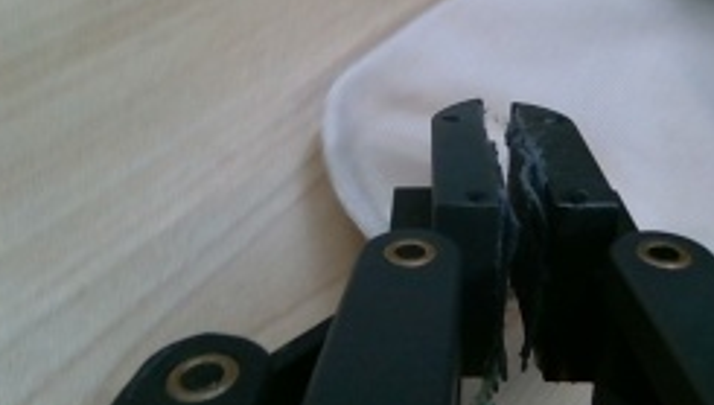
> Of the spot at column 123, row 129 and the spot at column 464, row 185, which one is farther from the camera?
The spot at column 123, row 129 is further.
> please estimate depth for the spot at column 610, row 380
Maybe 2.9 inches.
> Quick one: the spot at column 225, row 351 nearer the lens than the spot at column 266, row 214?
Yep
> Which object lies further away from the lens, the spot at column 269, row 202 or the spot at column 645, row 27?
Farther: the spot at column 645, row 27
> Let me check the distance from the spot at column 610, row 380 to the spot at column 269, row 202.
It's about 2.6 inches.
